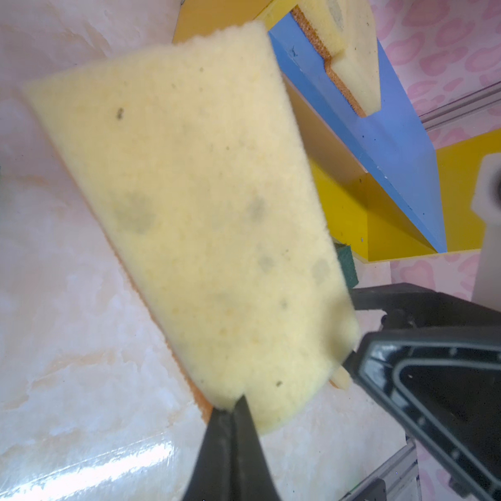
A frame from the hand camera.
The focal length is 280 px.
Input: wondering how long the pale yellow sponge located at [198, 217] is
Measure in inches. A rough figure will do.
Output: approx. 4 in
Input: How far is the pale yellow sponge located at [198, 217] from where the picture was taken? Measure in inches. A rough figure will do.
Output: approx. 3 in
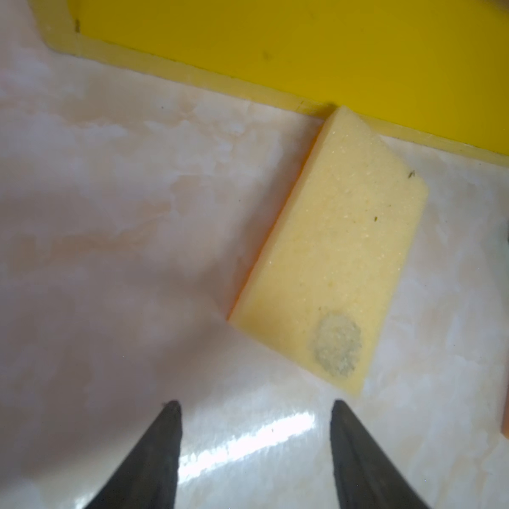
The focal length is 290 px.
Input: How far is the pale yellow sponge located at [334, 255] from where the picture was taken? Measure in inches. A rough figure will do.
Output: approx. 5 in
